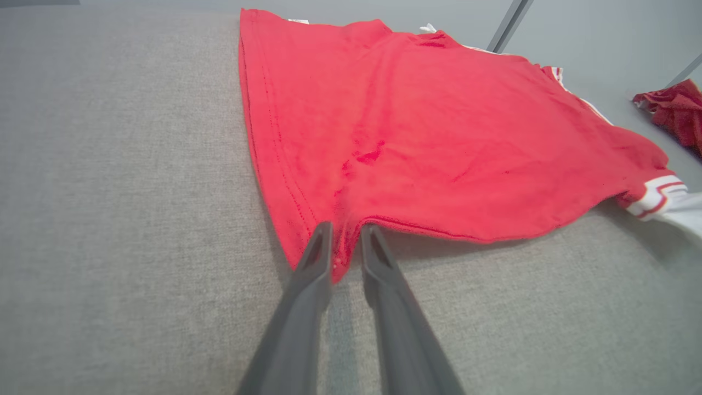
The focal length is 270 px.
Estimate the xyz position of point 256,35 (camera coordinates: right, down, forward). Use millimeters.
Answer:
(-88, -150, 256)

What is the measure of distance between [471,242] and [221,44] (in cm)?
26.2

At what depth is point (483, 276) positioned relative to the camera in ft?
0.484

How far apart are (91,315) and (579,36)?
1164 millimetres

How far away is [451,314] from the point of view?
13.2cm

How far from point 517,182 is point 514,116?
0.304 feet

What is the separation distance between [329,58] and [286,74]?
2.16 inches

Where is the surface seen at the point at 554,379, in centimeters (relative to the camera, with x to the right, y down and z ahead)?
(10.3, 9.4, 12.9)

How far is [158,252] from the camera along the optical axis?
4.62 inches

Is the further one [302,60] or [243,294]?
[302,60]

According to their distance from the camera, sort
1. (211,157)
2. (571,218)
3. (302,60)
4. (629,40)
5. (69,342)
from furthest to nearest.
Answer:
(629,40) → (302,60) → (571,218) → (211,157) → (69,342)

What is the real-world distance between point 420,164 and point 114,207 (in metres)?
0.169

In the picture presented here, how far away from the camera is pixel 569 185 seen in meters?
0.201

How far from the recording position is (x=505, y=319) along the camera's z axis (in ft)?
0.453

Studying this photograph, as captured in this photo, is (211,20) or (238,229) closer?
(238,229)

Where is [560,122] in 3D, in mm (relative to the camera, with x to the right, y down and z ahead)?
(212, -70, 263)

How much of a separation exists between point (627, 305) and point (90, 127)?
1.148ft

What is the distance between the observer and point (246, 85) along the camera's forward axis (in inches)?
7.84

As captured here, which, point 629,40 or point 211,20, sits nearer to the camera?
point 211,20

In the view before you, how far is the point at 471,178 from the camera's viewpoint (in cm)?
18.4

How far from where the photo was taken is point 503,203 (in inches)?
6.75

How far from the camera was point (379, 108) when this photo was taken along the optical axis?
207 millimetres

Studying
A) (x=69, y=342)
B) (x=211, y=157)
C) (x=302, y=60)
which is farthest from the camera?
(x=302, y=60)
